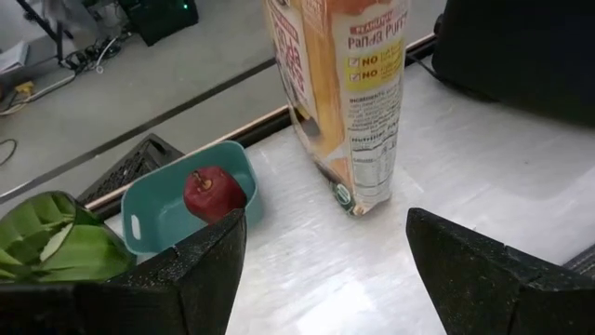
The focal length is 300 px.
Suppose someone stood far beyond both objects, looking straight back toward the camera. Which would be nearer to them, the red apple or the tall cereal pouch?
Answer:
the red apple
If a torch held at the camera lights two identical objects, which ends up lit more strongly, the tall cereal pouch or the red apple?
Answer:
the tall cereal pouch
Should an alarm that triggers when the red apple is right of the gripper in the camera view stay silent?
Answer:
yes
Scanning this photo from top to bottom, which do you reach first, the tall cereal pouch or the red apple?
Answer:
the tall cereal pouch
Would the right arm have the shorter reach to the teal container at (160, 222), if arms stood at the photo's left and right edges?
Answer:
no
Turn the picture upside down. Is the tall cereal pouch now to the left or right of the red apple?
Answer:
left
